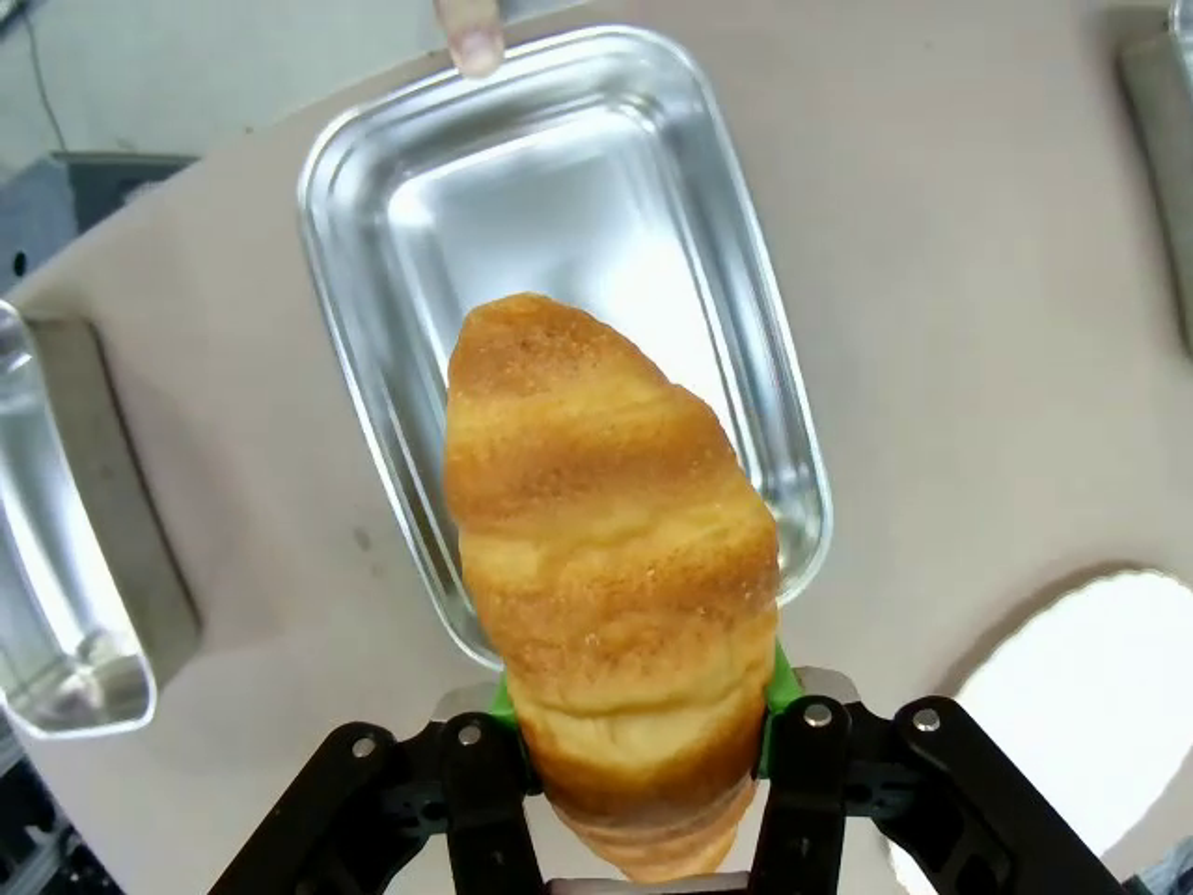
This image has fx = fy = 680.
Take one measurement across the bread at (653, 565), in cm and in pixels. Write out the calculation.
Physical size ≈ 5.1 cm
Opposite edges: (486, 631), (772, 519)
Size in pixels = √((772 − 486)² + (631 − 519)²) = 307 px
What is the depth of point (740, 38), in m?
0.22
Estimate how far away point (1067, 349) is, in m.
0.24
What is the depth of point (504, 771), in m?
0.09
